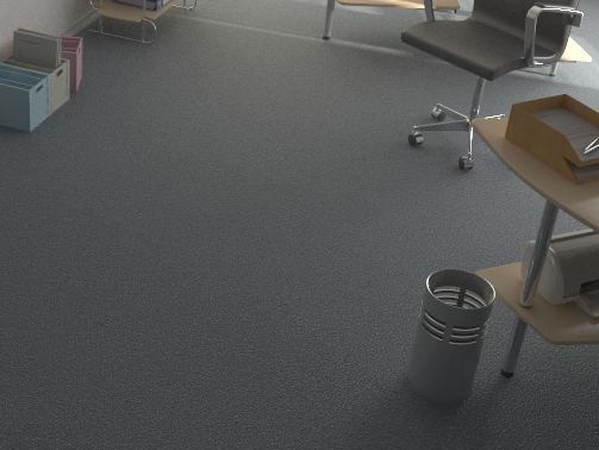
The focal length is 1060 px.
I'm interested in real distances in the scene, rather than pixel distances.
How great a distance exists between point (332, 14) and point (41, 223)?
7.82 ft

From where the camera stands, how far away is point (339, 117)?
493 cm

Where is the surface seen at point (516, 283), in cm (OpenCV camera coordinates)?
(69, 19, 339)

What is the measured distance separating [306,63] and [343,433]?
107 inches

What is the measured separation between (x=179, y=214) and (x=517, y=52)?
1.58 metres

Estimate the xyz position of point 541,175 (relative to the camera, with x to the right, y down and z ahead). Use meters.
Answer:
(0.70, -0.14, 3.07)

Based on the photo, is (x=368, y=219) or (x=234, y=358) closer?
(x=234, y=358)

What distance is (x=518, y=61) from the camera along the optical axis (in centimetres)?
434

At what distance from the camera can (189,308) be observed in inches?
140

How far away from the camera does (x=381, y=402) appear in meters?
3.26

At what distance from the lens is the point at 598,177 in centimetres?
309

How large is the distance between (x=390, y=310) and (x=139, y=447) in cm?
108

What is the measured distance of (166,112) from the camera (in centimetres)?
477

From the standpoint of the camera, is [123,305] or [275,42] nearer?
[123,305]

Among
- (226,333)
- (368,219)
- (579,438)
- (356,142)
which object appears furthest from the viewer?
(356,142)

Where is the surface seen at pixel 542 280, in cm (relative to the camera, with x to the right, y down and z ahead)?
(76, 17, 331)

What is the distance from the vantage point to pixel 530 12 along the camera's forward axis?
4.19 meters

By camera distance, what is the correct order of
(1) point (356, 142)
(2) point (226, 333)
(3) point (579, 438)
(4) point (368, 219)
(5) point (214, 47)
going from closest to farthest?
(3) point (579, 438) < (2) point (226, 333) < (4) point (368, 219) < (1) point (356, 142) < (5) point (214, 47)

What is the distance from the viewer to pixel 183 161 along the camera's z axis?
4407 mm

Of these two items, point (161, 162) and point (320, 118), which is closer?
point (161, 162)

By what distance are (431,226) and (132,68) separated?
182 cm

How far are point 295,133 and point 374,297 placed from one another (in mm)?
1237

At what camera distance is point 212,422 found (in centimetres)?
310
